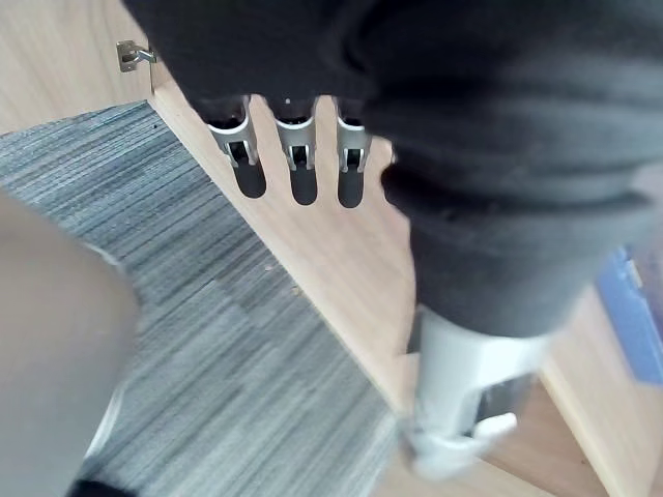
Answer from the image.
- What's the depth to the spot at pixel (295, 159)? Roughly is fine.
- The distance between the lens and the spot at pixel (295, 159) is 17 centimeters.
- What's the depth to the spot at pixel (293, 419)? Roughly is fine.
- The distance between the lens and the spot at pixel (293, 419) is 63 centimeters.
- What's the depth to the spot at pixel (603, 332)? Roughly is fine.
- The distance between the lens and the spot at pixel (603, 332) is 33 centimeters.
- What's the depth to the spot at pixel (575, 242)? Roughly is fine.
- The distance between the lens and the spot at pixel (575, 242) is 5 centimeters.
